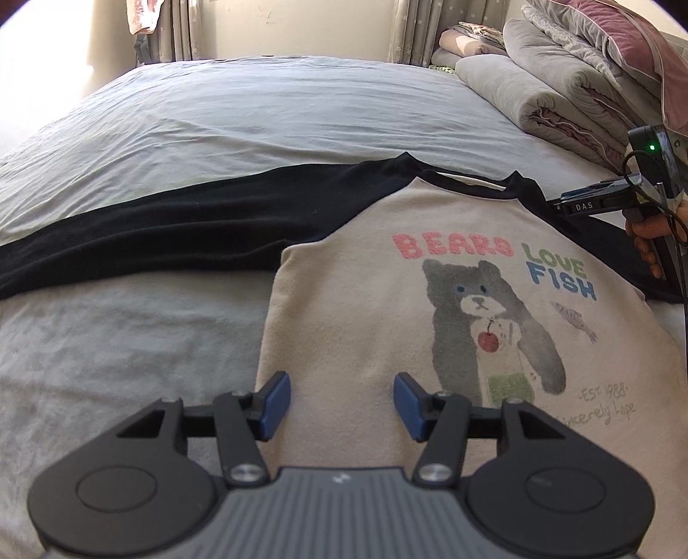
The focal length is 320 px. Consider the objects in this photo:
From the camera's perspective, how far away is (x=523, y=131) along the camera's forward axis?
0.578 m

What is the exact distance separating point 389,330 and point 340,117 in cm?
41.3

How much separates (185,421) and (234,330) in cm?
10.3

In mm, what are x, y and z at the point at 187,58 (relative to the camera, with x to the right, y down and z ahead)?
(-1095, -1739, 1585)

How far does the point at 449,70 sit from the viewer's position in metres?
1.445

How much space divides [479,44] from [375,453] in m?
1.949

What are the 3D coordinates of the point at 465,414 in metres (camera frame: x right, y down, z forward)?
(0.036, 0.033, 0.086)

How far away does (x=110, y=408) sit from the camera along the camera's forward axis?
137mm

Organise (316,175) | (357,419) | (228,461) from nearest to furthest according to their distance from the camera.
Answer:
1. (228,461)
2. (357,419)
3. (316,175)

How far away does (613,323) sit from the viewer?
0.210 m

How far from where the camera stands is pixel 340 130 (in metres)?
0.410

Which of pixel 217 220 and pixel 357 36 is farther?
pixel 357 36

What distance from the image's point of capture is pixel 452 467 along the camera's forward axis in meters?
0.061

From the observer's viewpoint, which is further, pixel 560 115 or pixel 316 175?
pixel 560 115

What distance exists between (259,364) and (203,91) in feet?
2.411

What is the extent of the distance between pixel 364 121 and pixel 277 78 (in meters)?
0.416

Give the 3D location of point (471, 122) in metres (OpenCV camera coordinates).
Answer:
(0.262, -0.366, 0.540)

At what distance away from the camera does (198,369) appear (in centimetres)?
16.5

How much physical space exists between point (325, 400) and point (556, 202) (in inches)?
13.57

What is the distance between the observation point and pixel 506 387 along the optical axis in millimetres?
168

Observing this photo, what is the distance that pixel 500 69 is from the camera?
638 mm

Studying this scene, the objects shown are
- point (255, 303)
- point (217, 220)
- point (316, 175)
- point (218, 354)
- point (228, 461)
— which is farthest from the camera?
point (316, 175)

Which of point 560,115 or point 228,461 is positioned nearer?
point 228,461
